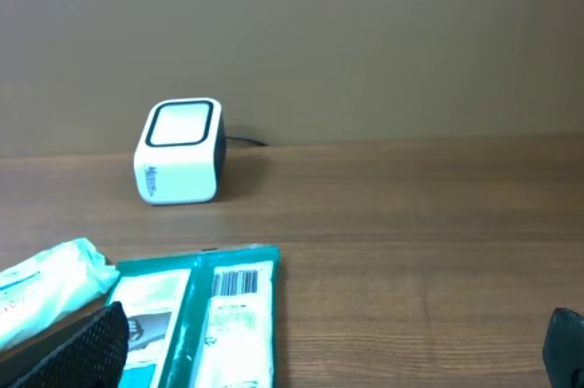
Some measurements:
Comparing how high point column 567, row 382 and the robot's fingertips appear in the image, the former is lower.
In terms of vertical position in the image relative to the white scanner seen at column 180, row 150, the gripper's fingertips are further down.
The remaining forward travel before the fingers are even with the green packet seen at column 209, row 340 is 147 mm.
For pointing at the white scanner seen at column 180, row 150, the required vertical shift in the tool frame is down.
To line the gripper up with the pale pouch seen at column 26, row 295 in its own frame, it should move 239 mm to the left and 153 mm down.
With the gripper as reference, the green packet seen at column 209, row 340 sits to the left.
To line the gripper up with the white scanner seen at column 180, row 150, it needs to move 175 mm to the left.
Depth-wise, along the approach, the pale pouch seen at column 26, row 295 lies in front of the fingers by 187 mm.
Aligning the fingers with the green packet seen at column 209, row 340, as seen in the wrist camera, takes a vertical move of 156 mm down.
